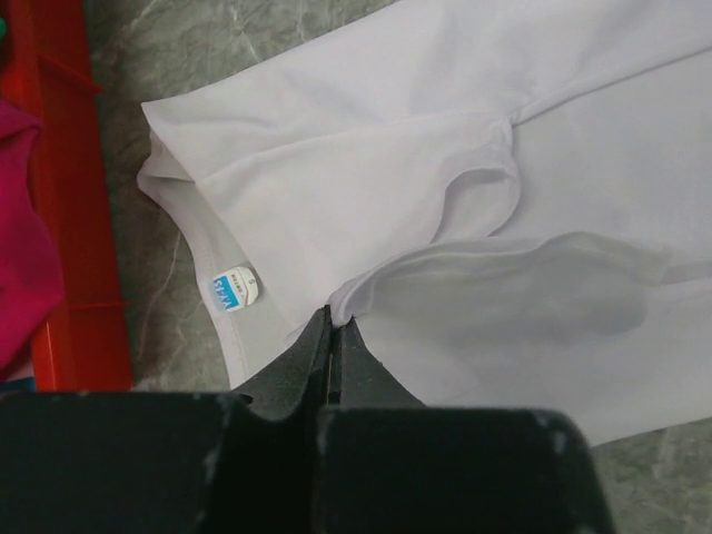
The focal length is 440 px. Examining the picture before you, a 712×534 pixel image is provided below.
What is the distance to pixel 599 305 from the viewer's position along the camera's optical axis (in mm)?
231

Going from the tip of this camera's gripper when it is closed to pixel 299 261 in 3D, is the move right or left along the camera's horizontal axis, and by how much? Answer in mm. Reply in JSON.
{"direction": "left", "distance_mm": 28}

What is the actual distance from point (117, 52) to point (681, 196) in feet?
1.198

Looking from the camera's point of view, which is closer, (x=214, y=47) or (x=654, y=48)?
(x=654, y=48)

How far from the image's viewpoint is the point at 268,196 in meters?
0.277

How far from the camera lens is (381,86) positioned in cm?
26.5

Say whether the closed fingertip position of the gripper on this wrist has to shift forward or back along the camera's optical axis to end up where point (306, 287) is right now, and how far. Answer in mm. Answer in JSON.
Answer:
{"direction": "forward", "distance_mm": 121}

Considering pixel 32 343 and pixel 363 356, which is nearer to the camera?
pixel 363 356

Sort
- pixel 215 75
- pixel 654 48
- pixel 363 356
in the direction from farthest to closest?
1. pixel 215 75
2. pixel 654 48
3. pixel 363 356

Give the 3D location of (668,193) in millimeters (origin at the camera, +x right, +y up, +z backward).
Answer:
(169, 41, -232)

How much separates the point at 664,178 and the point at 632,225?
3.0 cm

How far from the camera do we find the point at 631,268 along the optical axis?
230 millimetres

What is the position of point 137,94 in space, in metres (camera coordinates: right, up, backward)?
(-0.149, 0.121, -0.296)

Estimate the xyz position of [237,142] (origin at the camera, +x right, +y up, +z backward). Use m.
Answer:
(-0.075, 0.081, -0.277)

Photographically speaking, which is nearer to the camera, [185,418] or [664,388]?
[185,418]

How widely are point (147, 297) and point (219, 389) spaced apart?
8.0cm

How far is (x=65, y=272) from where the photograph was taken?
0.775 feet

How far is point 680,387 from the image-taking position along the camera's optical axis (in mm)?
227

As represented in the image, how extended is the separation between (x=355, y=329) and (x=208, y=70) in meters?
0.241

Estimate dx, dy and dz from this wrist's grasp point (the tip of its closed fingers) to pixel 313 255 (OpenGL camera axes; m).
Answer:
(-0.020, 0.027, -0.121)

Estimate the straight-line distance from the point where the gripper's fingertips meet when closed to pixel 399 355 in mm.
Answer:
108

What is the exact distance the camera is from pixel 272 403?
74mm

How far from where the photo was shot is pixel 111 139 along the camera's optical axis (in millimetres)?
299

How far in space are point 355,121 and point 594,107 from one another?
13.6cm

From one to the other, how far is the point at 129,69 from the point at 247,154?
110 millimetres

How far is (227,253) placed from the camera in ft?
0.923

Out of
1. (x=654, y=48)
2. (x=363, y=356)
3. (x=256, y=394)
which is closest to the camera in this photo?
(x=256, y=394)
